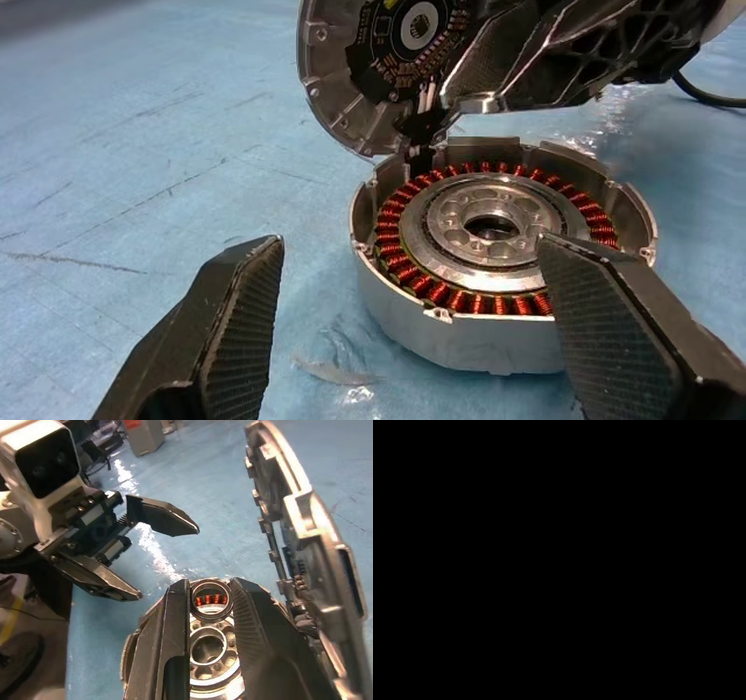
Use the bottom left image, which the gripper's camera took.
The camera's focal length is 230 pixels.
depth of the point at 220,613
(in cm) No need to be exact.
11 cm

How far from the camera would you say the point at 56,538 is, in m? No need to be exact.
0.15 m

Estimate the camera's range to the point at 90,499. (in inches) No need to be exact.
6 in

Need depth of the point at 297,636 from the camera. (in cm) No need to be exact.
6 cm

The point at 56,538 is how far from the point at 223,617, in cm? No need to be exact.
12 cm

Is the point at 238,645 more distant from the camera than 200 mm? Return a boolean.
False

